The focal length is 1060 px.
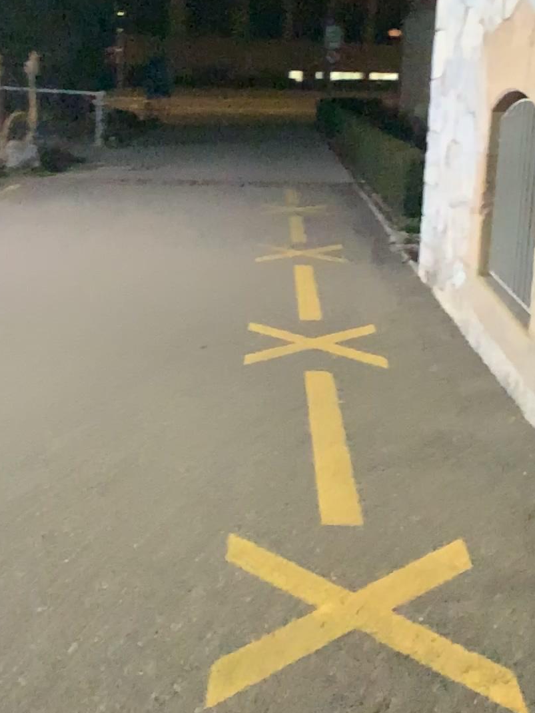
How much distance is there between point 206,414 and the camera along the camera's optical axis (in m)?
4.87

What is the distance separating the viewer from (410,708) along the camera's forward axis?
2.69 meters

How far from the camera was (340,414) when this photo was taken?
486 centimetres

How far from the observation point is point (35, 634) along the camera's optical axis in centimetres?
301

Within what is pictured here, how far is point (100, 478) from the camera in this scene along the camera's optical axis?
4.11m

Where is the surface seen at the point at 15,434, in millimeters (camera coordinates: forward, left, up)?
(4563, 1072, -325)

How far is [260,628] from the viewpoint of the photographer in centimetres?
304

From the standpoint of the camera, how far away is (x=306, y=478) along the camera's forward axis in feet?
13.6

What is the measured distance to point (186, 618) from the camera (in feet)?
10.2

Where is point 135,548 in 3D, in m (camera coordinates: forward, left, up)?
(3.53, 0.43, -0.62)

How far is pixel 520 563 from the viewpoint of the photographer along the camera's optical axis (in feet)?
11.3
